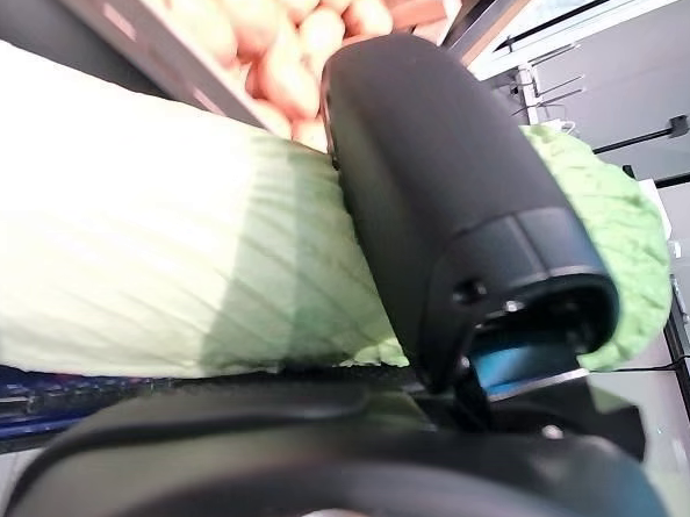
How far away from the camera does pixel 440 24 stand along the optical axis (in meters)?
0.475

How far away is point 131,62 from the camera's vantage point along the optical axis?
13.80 inches

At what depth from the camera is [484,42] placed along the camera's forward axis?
49.1cm

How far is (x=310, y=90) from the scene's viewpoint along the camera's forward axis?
38.7cm

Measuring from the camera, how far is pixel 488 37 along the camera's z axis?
48.7 centimetres

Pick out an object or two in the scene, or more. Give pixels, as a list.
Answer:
- cabbage [144, 278]
